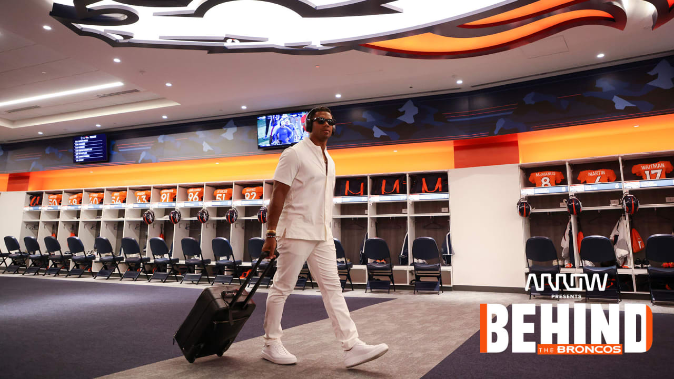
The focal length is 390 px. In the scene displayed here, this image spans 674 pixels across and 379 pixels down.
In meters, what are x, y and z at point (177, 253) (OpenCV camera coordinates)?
(-3.54, 1.43, 8.59)

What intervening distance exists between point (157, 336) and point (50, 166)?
10064mm

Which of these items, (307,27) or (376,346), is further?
(307,27)

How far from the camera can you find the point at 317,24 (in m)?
5.15

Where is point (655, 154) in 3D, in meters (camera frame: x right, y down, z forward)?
(4.69, -0.52, 5.72)

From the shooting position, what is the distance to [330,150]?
7570 millimetres

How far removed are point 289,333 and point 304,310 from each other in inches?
50.0

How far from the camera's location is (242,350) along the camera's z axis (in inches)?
94.5

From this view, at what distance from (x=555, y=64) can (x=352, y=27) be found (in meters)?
3.24

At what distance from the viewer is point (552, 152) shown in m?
6.91

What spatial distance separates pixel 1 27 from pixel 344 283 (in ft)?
20.2

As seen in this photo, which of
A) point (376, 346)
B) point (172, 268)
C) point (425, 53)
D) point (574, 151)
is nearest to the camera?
point (376, 346)

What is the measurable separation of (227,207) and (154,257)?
5.98ft

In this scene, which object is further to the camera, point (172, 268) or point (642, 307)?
point (172, 268)

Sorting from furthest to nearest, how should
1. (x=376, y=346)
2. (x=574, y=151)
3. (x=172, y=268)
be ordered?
(x=172, y=268) → (x=574, y=151) → (x=376, y=346)

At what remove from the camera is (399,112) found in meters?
7.30

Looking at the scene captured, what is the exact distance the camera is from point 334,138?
764cm

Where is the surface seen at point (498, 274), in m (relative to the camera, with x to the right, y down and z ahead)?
(2.63, 1.38, 6.32)

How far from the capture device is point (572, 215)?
19.4 ft

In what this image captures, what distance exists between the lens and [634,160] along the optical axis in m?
6.14

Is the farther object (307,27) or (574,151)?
(574,151)

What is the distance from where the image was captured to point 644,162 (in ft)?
19.7

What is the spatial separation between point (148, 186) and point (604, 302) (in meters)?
9.37
